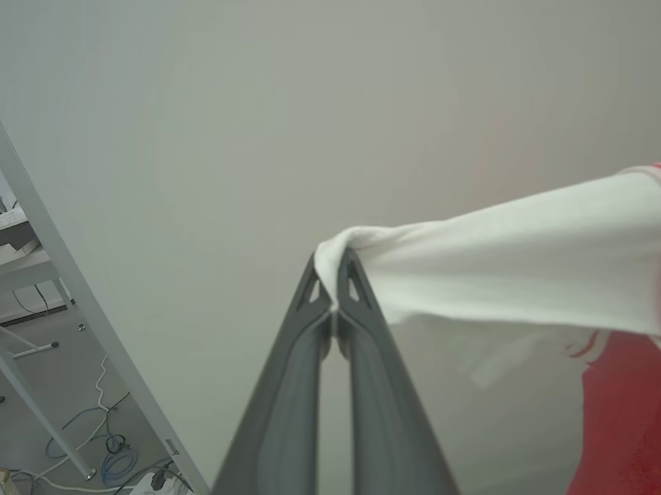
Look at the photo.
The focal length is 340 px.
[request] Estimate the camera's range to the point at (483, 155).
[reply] 35.0 cm
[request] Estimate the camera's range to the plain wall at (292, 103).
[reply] 31.6 cm
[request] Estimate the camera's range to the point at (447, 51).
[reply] 31.1 cm
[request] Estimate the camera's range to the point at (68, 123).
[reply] 30.3 cm
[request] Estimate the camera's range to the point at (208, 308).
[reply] 39.4 cm
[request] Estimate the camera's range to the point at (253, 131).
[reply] 32.3 cm
